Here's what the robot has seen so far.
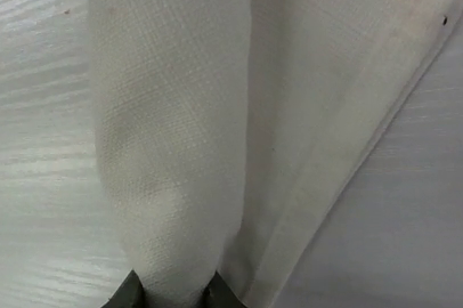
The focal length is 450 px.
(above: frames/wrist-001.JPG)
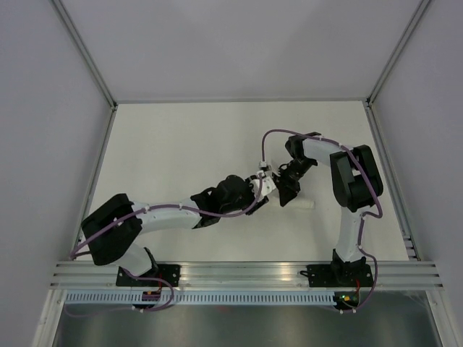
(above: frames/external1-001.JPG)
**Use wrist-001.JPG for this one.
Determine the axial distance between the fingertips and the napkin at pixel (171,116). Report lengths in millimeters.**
14 millimeters

